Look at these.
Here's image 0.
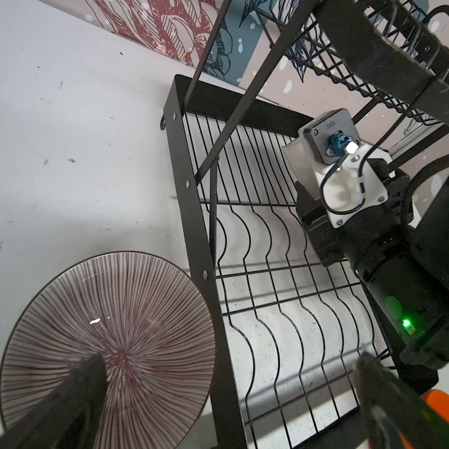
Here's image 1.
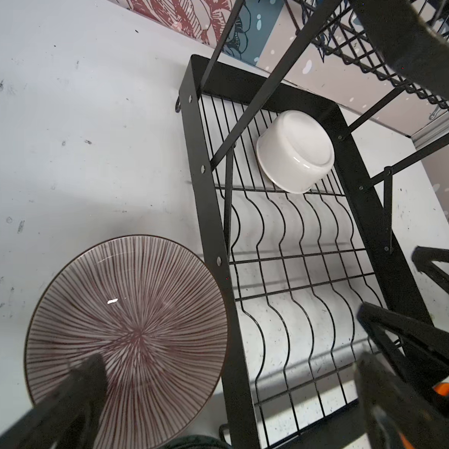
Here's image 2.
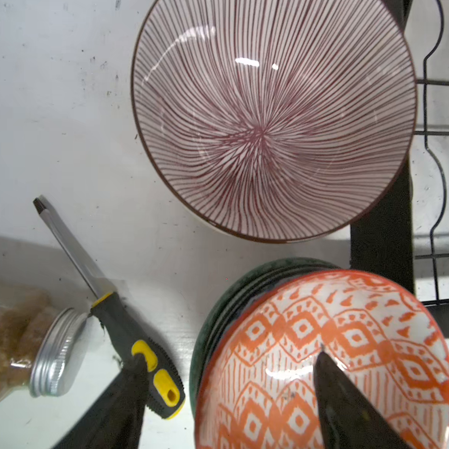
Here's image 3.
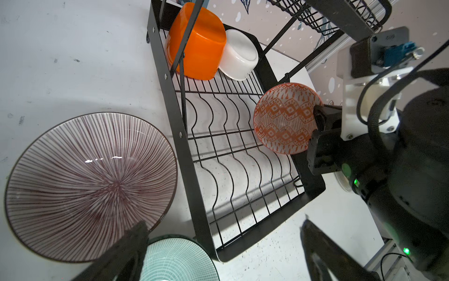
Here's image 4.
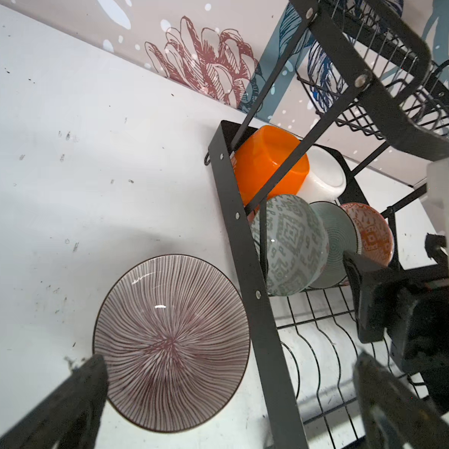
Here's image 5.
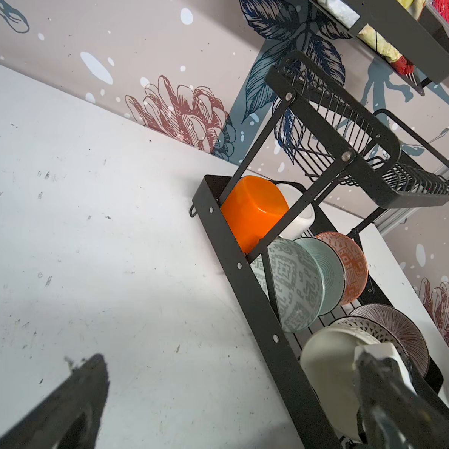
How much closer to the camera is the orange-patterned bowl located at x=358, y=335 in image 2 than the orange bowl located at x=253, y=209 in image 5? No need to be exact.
10 inches
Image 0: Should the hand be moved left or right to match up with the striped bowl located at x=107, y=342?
left
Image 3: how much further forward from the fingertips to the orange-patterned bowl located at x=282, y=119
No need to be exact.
9 inches
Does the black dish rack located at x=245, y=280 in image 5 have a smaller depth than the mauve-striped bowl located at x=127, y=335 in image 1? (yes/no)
no
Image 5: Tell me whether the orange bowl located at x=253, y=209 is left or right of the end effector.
right
